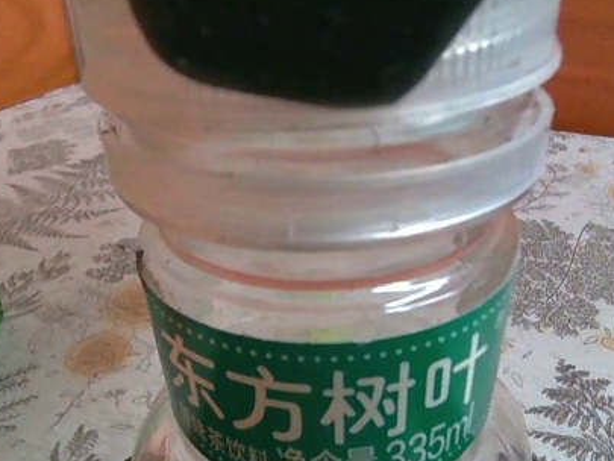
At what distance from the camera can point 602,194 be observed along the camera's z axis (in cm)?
39.8

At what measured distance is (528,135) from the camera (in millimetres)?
61

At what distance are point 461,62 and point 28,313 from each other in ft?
0.901

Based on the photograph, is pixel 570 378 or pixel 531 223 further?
pixel 531 223

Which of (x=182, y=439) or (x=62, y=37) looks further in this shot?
(x=62, y=37)

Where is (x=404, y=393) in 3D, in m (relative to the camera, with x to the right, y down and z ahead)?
(0.010, 0.017, 0.061)

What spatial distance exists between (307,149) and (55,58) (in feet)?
2.379

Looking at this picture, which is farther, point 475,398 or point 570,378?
point 570,378

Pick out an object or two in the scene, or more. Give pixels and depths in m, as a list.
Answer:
- green label (325, 402): 0.060 m

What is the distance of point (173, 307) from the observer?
6.3cm

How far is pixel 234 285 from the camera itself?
0.199 feet

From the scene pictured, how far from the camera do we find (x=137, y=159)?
0.201ft

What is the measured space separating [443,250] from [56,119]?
0.555 metres

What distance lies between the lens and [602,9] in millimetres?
510

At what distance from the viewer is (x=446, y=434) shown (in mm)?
67

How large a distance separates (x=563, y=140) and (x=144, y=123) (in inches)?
19.59

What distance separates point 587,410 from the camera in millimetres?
220

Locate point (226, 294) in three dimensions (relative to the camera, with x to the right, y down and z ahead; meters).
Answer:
(-0.008, 0.007, 0.061)
